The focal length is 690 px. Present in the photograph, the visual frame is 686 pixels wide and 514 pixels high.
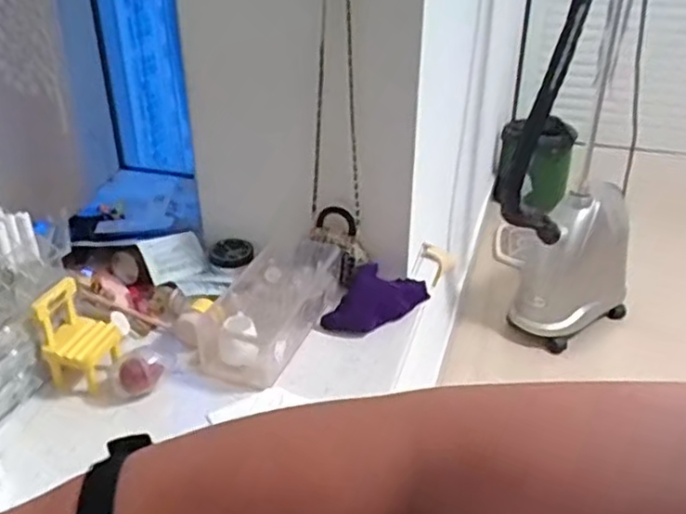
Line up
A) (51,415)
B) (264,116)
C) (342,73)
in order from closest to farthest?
(51,415), (342,73), (264,116)

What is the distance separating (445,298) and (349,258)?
782mm

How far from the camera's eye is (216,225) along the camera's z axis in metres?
1.08

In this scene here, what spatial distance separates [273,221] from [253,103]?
0.548ft

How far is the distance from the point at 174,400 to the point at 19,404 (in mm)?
166

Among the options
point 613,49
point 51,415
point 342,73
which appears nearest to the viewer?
point 51,415

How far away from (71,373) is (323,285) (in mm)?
359

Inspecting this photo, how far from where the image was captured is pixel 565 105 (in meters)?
2.60

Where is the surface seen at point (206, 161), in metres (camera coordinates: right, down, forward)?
(-0.211, -0.147, 1.056)

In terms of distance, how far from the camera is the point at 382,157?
0.93 m

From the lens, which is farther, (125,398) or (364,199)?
(364,199)

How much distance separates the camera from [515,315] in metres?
1.82

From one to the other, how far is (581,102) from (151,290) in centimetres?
216.9

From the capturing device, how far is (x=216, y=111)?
1025 millimetres

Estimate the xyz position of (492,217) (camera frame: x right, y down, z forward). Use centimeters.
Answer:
(52.6, -13.9, 246.2)

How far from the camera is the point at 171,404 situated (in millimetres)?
753

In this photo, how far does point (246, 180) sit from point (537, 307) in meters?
1.03

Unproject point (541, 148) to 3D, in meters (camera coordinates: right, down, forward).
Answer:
(0.760, -0.415, 2.682)

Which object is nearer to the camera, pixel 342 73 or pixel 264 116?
pixel 342 73

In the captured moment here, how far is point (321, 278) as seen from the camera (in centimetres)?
97.8

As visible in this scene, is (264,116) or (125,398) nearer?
(125,398)

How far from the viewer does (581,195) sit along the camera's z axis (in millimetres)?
1739

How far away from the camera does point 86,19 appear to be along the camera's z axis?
1.13 metres
